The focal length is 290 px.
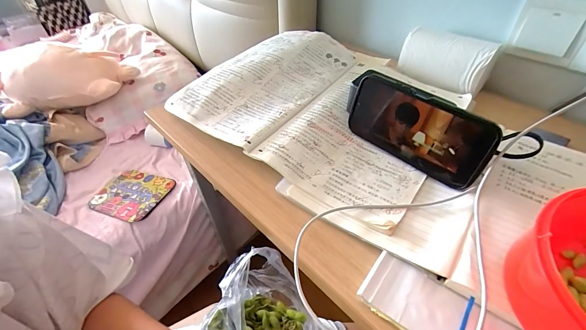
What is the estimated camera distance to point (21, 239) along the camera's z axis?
223 millimetres

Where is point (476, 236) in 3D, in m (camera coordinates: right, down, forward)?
(0.176, 0.069, 0.274)

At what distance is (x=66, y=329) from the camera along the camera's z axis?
0.278 m

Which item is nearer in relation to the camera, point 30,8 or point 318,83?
point 318,83

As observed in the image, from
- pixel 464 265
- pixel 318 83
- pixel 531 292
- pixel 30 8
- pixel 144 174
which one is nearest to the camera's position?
pixel 531 292

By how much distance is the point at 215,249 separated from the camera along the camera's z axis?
808mm

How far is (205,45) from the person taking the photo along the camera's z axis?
935 mm

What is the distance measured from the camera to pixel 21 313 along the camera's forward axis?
225 millimetres

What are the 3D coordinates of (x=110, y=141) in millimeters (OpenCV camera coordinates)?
(-535, -69, 839)

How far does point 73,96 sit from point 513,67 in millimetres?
1023

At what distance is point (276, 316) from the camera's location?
0.452 metres

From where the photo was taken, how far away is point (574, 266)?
242 millimetres

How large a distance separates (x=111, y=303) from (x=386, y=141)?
380mm

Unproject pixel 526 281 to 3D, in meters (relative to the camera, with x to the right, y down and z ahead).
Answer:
(0.187, 0.093, 0.228)

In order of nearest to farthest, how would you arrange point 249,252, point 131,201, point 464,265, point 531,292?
point 531,292, point 464,265, point 249,252, point 131,201

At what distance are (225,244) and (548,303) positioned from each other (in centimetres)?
72.1

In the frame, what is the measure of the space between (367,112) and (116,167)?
0.705 m

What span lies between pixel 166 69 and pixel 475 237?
37.06 inches

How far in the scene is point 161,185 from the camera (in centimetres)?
70.0

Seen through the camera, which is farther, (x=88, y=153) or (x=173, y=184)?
(x=88, y=153)

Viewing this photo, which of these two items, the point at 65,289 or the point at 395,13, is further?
the point at 395,13

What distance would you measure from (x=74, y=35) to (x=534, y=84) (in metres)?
1.739

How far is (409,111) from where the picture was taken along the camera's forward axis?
33.2 cm
